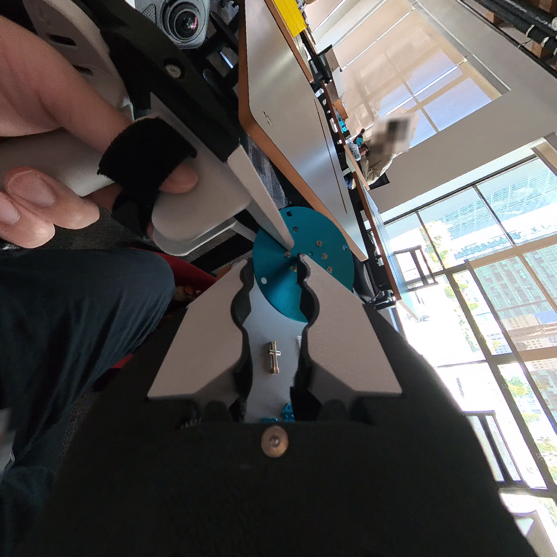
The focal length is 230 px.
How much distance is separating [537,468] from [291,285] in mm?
3916

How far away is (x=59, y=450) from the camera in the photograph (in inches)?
12.05

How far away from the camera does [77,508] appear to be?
1.73 inches

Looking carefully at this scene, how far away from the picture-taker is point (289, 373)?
0.37 meters

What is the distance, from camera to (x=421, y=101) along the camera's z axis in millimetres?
4257

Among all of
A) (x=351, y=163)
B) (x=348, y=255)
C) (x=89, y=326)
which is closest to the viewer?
(x=348, y=255)

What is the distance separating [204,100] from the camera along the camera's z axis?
0.10 metres

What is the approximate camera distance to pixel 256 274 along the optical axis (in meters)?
0.14

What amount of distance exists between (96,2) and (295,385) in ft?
1.27

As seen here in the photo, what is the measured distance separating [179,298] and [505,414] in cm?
367.6

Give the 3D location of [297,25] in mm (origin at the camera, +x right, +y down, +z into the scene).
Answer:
(129, -1747, 1616)

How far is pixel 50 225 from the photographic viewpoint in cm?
11.1

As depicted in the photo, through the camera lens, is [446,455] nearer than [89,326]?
Yes

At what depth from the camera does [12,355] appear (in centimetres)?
23.3

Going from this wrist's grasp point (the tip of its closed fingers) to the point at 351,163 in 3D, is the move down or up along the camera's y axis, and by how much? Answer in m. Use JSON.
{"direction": "up", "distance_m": 1.181}

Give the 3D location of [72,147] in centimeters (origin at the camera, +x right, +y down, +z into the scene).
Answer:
(-9.0, -5.7, 10.2)

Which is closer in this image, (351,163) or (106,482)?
(106,482)

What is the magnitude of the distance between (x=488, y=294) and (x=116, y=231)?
3.96 meters

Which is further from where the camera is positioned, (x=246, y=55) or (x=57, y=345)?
(x=246, y=55)

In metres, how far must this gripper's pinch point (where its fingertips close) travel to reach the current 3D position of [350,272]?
0.06

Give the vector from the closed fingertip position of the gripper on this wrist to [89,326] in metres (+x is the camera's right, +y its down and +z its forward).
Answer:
(-0.245, 0.076, 0.153)

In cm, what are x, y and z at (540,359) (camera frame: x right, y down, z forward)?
(288.5, 89.4, 257.5)

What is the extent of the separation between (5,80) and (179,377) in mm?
111

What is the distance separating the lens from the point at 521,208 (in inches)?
121.61

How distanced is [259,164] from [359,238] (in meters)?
1.73

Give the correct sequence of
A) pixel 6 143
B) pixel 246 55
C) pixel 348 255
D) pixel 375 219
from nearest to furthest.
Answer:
pixel 6 143 → pixel 348 255 → pixel 246 55 → pixel 375 219

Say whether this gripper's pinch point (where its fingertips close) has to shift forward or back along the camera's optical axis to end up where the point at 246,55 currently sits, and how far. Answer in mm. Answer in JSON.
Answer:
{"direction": "forward", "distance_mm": 450}
